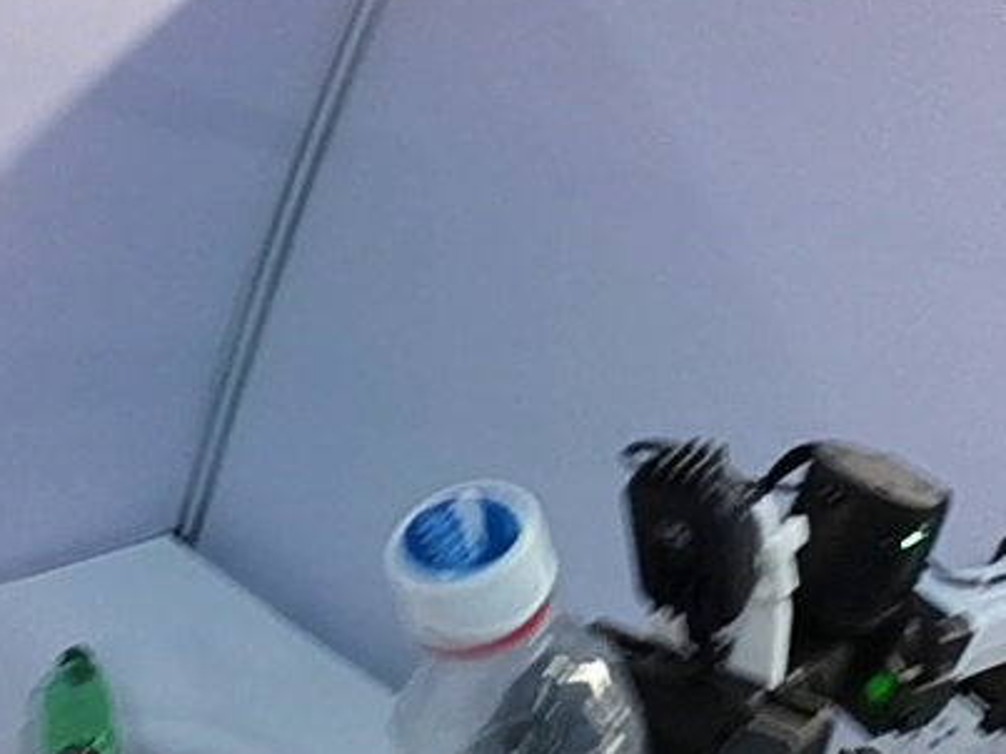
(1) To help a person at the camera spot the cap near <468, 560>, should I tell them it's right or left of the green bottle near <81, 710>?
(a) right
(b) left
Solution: a
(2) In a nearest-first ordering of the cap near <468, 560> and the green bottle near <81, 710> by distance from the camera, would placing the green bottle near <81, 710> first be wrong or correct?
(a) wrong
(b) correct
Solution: a
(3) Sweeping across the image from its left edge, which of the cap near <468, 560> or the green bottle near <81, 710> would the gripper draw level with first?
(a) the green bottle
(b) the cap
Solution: a
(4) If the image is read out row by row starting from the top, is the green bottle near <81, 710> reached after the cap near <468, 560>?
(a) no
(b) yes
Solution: b
